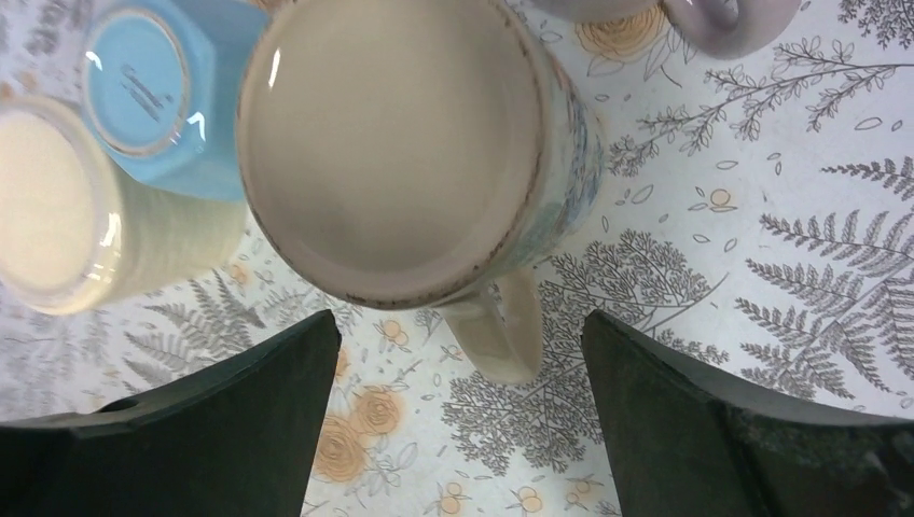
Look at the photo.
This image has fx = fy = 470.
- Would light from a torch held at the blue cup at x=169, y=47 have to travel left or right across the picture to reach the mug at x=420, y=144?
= right
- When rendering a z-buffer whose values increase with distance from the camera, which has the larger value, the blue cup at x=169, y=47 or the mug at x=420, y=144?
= the blue cup
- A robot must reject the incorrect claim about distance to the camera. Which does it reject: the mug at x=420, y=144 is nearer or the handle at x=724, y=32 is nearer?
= the handle is nearer
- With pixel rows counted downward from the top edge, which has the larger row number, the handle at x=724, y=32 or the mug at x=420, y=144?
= the mug
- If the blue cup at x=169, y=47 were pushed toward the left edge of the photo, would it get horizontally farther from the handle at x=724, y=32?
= yes
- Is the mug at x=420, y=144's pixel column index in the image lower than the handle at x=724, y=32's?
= yes
